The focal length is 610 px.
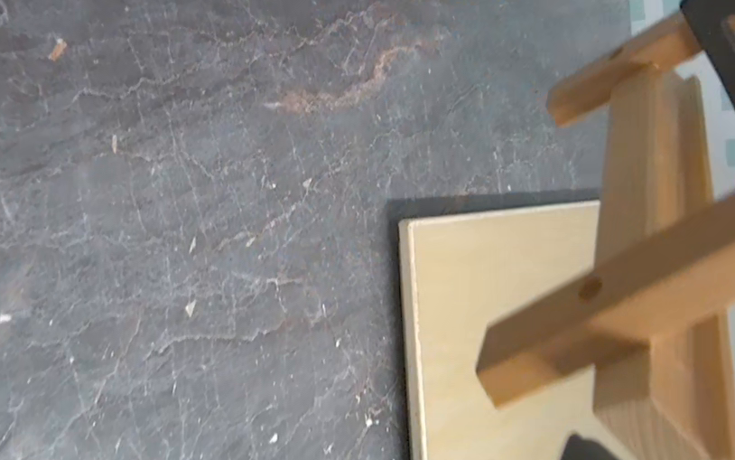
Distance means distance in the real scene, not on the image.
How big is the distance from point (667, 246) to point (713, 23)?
12.2 centimetres

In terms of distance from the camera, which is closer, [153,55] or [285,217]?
[153,55]

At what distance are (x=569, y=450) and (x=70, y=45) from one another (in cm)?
19.4

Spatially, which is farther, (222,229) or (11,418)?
(222,229)

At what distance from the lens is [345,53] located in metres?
0.331

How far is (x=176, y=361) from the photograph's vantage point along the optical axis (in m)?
0.244

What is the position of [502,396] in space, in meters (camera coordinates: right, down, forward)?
(0.036, 0.043, 0.193)

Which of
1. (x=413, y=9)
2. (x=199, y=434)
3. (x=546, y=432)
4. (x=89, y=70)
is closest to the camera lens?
(x=89, y=70)

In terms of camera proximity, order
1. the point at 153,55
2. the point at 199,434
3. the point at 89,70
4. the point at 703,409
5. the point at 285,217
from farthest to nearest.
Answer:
the point at 285,217 → the point at 199,434 → the point at 153,55 → the point at 89,70 → the point at 703,409

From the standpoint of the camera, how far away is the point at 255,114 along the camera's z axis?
0.912ft

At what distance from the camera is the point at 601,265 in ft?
0.589

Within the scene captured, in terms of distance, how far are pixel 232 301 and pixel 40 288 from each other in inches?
3.47

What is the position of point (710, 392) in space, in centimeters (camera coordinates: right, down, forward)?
(8.3, 3.6, 17.7)

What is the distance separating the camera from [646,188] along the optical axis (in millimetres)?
212

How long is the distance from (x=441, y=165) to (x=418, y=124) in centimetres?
3.5

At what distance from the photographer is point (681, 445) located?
0.549 ft

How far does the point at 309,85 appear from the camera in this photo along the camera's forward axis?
30.7 centimetres

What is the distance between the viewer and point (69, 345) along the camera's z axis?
0.206m

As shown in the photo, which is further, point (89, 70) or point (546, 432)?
point (546, 432)

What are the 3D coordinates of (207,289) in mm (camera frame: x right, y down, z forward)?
(-70, 23, 256)

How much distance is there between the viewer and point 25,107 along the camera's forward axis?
18.9 centimetres

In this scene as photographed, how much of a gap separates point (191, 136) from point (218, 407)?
0.108 meters
